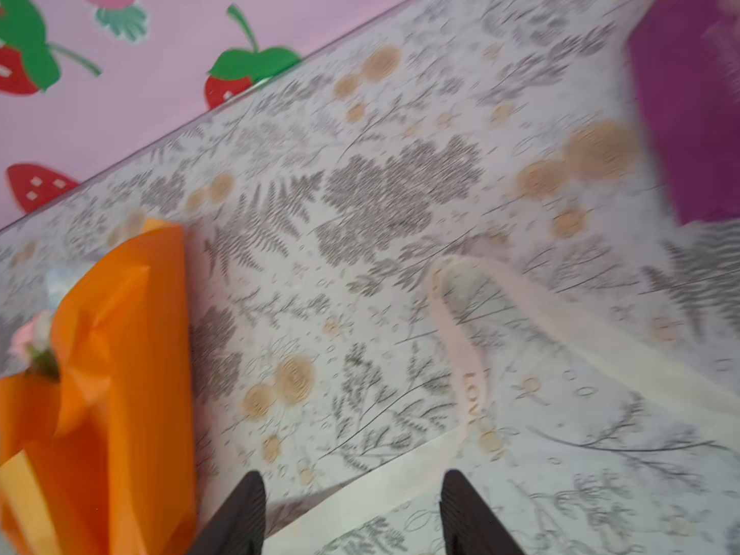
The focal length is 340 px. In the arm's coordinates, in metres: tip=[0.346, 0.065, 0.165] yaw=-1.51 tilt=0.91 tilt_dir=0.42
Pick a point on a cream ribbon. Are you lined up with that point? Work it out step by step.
Cream ribbon: pixel (730, 420)
Spot straight below the gripper: (445, 458)
Gap right in the image ~ 0.148 m
Gap up in the image ~ 0.019 m
Image right, in the arm's axes = (cos(yaw), sin(yaw)) = (cos(-1.51), sin(-1.51)) = (0.061, -0.998)
Image up, in the arm's axes = (-sin(yaw), cos(yaw)) = (0.998, 0.061)
Move = gap right * image right + gap up * image up = 0.148 * (0.061, -0.998) + 0.019 * (0.998, 0.061) = (0.028, -0.147) m
New position = tip + move = (0.346, 0.065) + (0.028, -0.147) = (0.374, -0.082) m
Distance to move = sqrt(0.028**2 + (-0.147)**2) = 0.150 m
Lined up (within 0.02 m)? 0.150 >= 0.02, so no
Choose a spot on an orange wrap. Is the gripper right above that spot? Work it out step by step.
Orange wrap: pixel (122, 535)
Spot straight below the gripper: (445, 458)
Gap right in the image ~ -0.201 m
Gap up in the image ~ -0.042 m
Image right, in the arm's axes = (cos(yaw), sin(yaw)) = (cos(-1.51), sin(-1.51)) = (0.061, -0.998)
Image up, in the arm's axes = (-sin(yaw), cos(yaw)) = (0.998, 0.061)
Move = gap right * image right + gap up * image up = -0.201 * (0.061, -0.998) + (-0.042) * (0.998, 0.061) = (-0.054, 0.198) m
New position = tip + move = (0.346, 0.065) + (-0.054, 0.198) = (0.292, 0.263) m
Distance to move = sqrt((-0.054)**2 + 0.198**2) = 0.205 m
Lined up (within 0.02 m)? 0.205 >= 0.02, so no
